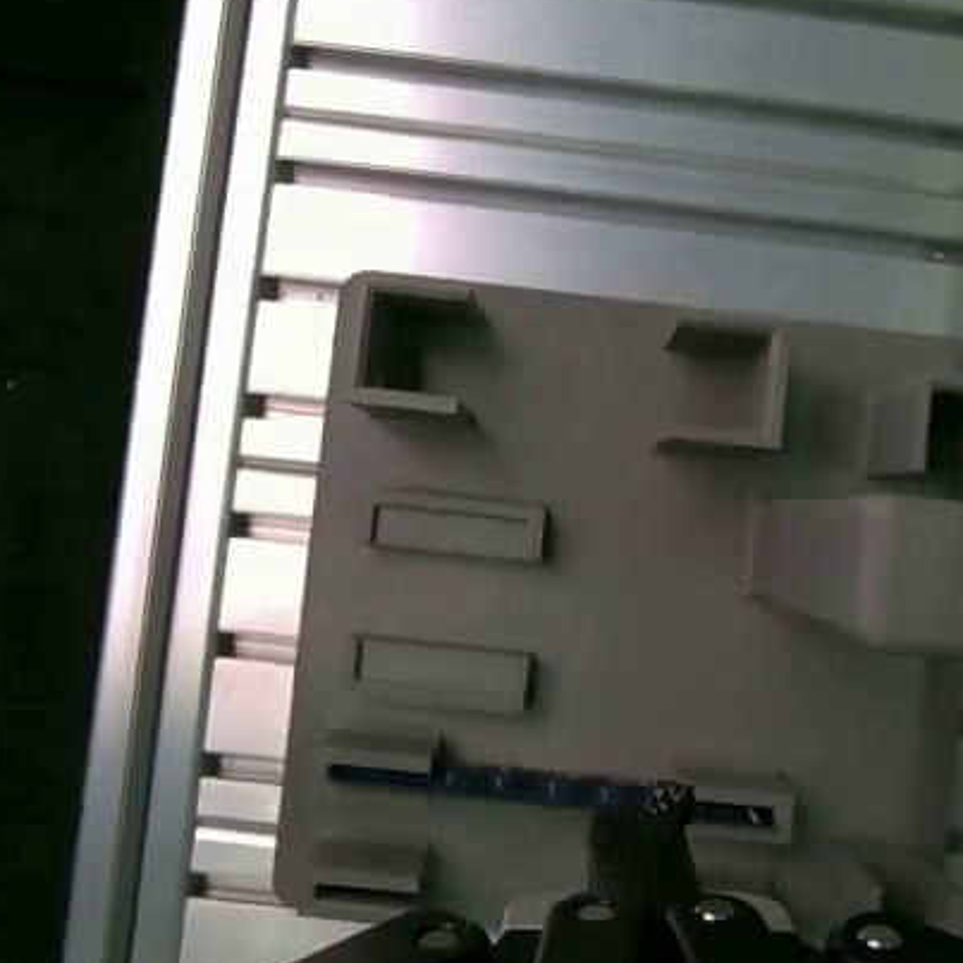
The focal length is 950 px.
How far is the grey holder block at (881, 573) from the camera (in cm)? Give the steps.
Physical size ~ 2.8 cm
Opposite edges: (875, 648), (889, 495)
Size in pixels = sqrt((889 - 875)**2 + (648 - 495)**2) = 154 px
Distance from the camera = focal length * physical size / size in pixels = 950 * 2.8 / 154 = 17.3 cm
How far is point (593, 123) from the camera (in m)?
0.319
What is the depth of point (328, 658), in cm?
30.4
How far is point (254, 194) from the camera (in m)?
0.315
